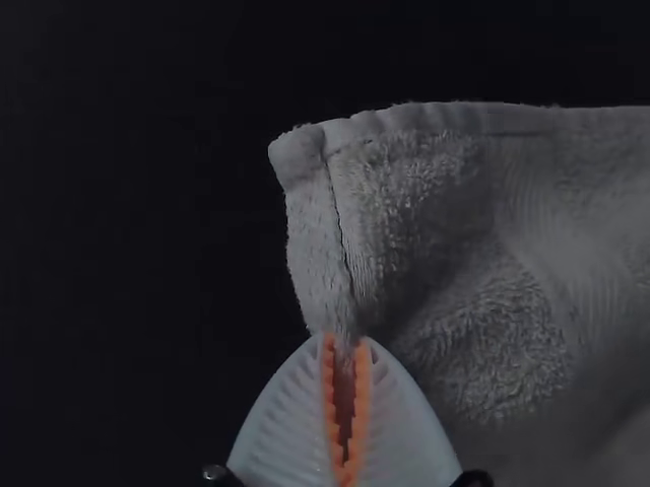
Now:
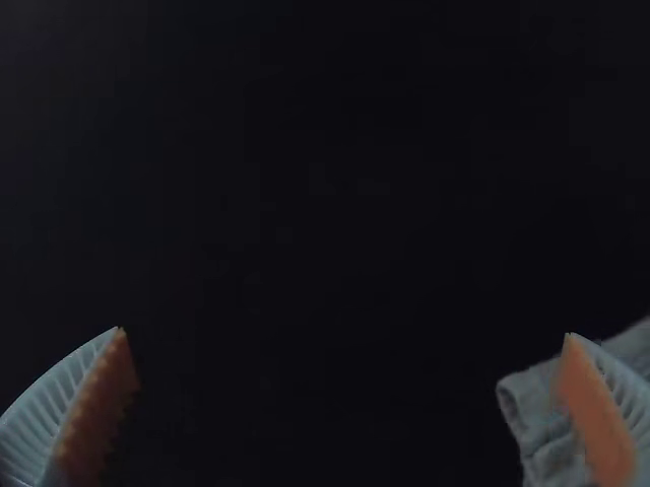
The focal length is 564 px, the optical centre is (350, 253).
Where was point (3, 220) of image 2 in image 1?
out of view
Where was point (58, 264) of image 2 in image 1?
out of view
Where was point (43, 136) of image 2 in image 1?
out of view
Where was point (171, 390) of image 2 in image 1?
out of view
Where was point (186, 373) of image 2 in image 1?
out of view
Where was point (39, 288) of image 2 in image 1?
out of view
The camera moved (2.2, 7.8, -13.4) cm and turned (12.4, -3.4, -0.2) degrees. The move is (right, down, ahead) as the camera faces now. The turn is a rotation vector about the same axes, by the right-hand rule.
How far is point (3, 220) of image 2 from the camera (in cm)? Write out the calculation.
Match in image 1: out of view, so can't triangulate
Depth by eye ≈ 30.8 cm
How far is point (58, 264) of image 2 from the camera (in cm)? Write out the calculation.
Match in image 1: out of view, so can't triangulate
Depth by eye ≈ 29.8 cm
